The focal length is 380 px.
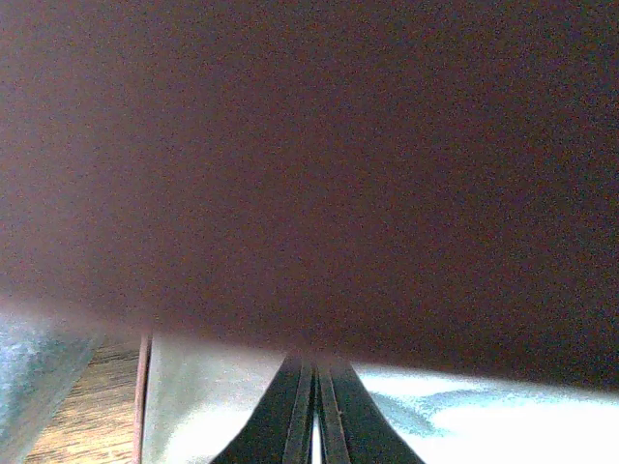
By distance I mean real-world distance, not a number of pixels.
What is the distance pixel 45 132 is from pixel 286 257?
6.1 centimetres

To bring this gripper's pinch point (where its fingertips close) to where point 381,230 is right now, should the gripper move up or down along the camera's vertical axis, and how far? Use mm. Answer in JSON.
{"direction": "up", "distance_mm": 36}

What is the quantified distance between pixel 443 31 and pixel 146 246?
85 mm

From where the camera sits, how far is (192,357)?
0.10m

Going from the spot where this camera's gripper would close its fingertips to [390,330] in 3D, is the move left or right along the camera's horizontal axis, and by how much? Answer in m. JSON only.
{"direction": "right", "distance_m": 0.019}

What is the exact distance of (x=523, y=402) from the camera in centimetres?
10.2

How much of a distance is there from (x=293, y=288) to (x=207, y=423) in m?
0.04

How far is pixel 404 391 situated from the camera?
0.328 feet

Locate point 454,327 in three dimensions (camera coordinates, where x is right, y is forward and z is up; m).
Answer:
(0.036, 0.097, -0.024)

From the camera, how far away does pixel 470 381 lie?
0.327 ft

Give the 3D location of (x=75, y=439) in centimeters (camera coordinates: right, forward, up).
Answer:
(-6.3, 9.9, -5.4)

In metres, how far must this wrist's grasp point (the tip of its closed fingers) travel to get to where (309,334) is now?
0.01

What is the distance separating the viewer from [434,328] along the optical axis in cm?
9.7

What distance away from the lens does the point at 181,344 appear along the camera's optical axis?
94mm

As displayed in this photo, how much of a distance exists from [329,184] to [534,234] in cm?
5.4

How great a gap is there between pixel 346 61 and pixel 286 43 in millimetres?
14

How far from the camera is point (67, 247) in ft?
0.28

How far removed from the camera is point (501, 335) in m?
0.10

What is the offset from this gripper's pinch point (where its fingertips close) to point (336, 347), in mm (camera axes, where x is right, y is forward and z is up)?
(5, 1, 6)

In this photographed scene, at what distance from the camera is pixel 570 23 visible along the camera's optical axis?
0.09 m

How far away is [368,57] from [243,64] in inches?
1.12

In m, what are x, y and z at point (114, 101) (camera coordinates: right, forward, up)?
(-0.045, 0.084, 0.030)
